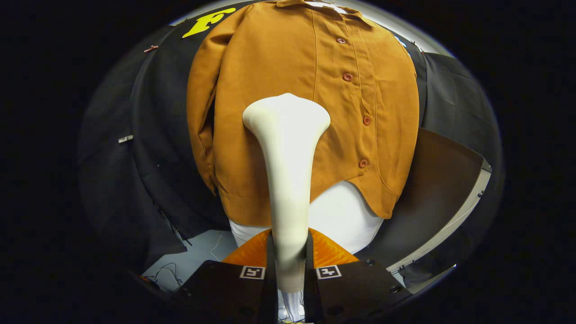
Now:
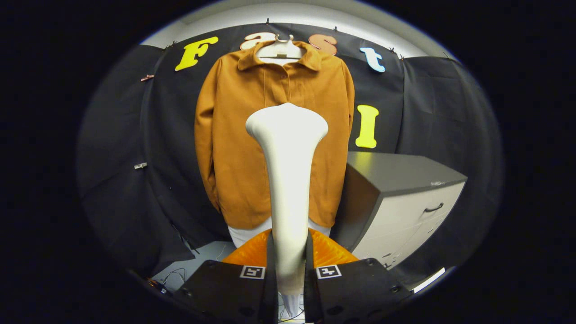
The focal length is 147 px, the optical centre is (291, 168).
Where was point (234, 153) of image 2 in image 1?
[256, 87]
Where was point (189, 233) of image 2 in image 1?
[179, 221]
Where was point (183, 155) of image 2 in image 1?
[175, 125]
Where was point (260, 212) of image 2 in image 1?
hidden
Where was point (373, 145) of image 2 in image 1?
hidden
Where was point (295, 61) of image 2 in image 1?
[347, 14]
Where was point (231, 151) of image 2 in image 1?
[252, 84]
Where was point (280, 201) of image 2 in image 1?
moved
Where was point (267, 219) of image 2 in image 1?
hidden
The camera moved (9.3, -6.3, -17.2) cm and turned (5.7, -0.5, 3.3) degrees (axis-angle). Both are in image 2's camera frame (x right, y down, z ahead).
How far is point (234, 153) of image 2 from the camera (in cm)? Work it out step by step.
Match in image 1: (256, 87)
Lens distortion: too large to triangulate
Depth: about 35.3 cm
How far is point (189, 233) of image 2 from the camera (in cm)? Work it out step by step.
Match in image 1: (179, 221)
Lens distortion: too large to triangulate
Depth: about 93.9 cm
